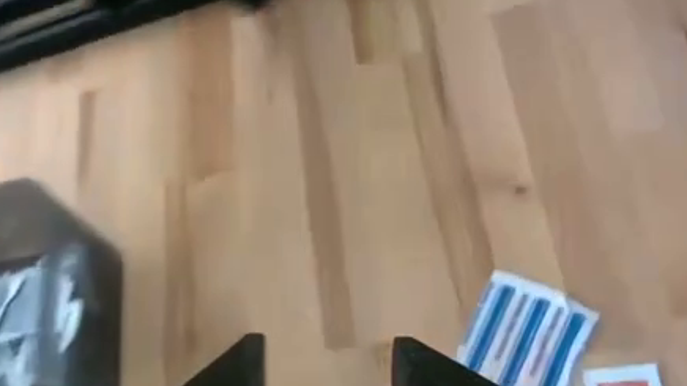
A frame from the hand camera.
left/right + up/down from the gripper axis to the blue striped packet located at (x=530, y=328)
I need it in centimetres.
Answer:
right 11.6 centimetres and down 6.4 centimetres
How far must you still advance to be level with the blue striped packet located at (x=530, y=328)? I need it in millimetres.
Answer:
140 millimetres
